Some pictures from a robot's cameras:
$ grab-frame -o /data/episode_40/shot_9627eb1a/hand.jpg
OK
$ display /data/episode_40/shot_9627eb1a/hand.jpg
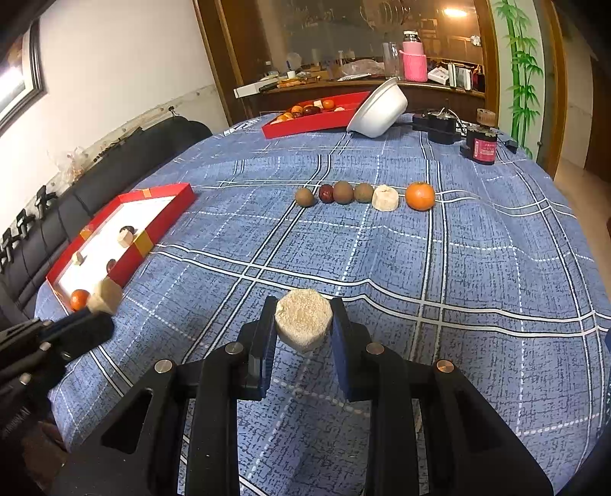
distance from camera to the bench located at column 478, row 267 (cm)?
15.5
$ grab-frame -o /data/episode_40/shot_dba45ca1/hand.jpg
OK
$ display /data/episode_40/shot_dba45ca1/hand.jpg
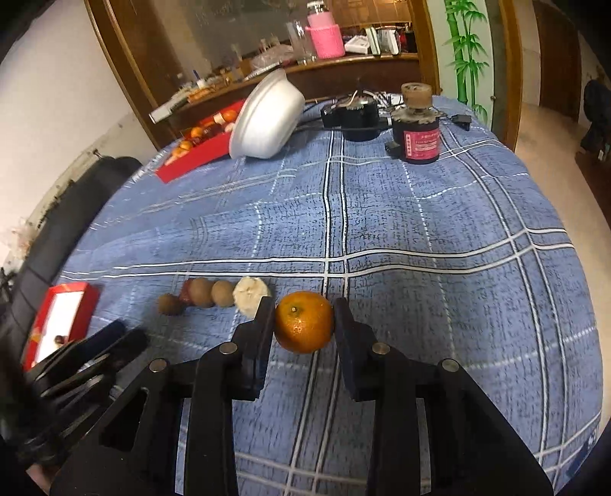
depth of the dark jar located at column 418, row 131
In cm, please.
20.3
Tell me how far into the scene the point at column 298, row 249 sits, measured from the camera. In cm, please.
20.0
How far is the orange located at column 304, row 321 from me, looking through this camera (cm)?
10.3
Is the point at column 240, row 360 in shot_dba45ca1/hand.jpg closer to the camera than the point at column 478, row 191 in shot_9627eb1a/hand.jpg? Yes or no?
yes
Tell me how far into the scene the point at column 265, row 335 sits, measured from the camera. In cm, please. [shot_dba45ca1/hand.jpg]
8.5
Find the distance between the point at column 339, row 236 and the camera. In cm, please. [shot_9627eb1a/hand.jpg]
22.0
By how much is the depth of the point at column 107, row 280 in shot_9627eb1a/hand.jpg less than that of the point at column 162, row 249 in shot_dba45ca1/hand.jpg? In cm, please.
15.7
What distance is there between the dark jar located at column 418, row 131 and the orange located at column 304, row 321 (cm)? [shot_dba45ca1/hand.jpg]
22.2
